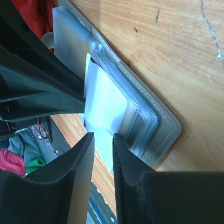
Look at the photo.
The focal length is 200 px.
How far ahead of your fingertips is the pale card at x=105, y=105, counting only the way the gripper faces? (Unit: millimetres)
17 millimetres
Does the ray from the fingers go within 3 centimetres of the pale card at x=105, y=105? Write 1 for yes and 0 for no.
1
